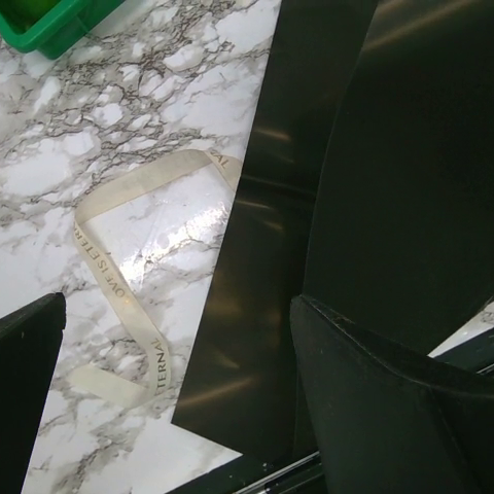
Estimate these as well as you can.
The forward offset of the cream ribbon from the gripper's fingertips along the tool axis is 231 mm.
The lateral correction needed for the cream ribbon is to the left.
